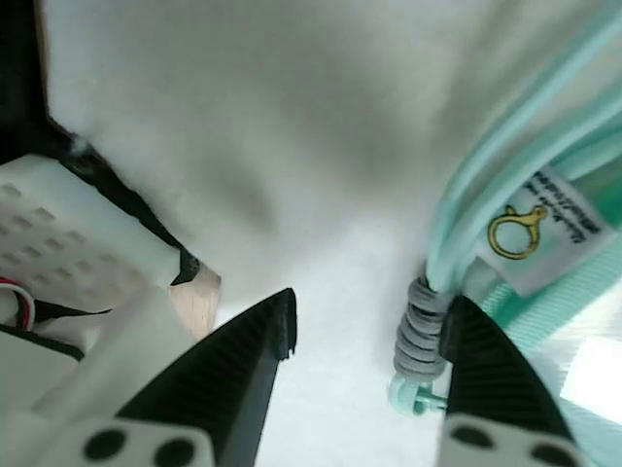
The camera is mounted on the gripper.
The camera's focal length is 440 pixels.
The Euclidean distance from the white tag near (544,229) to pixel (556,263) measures 0.011 m.
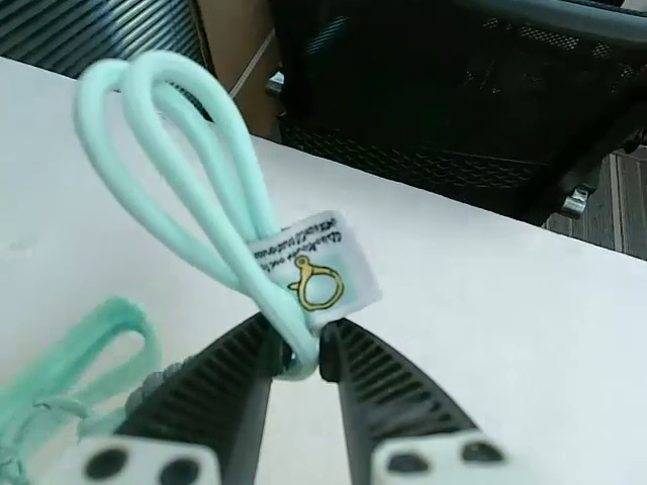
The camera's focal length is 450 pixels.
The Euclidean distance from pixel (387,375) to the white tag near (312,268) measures 0.036 m.
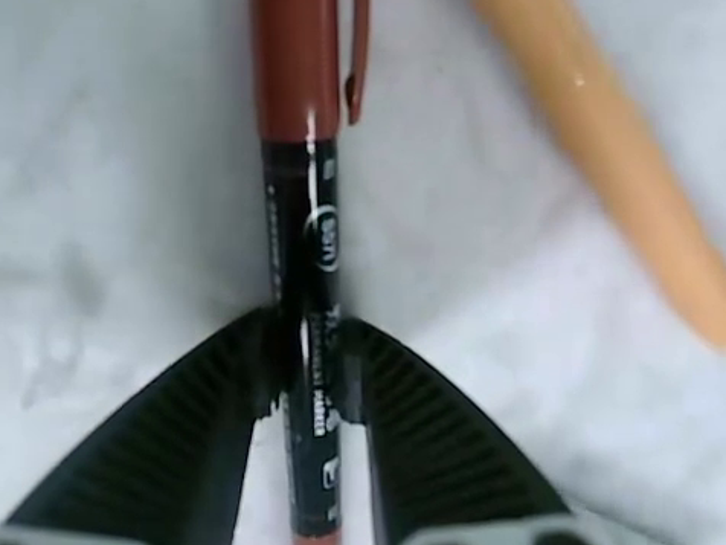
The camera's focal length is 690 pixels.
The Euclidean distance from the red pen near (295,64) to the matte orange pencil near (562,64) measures 0.045 m.
